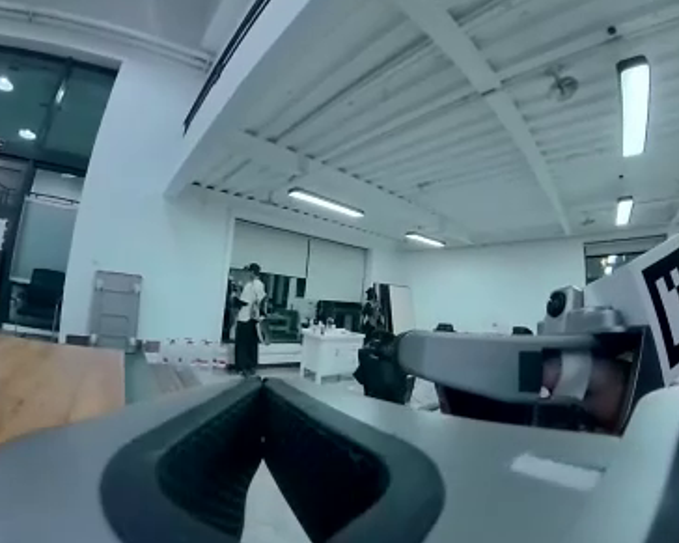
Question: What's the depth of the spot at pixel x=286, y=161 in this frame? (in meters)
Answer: 2.80

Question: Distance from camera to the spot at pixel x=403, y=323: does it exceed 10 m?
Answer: No.

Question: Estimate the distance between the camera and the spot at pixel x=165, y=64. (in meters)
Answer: 3.38

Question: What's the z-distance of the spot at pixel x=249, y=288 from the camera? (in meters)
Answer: 4.24

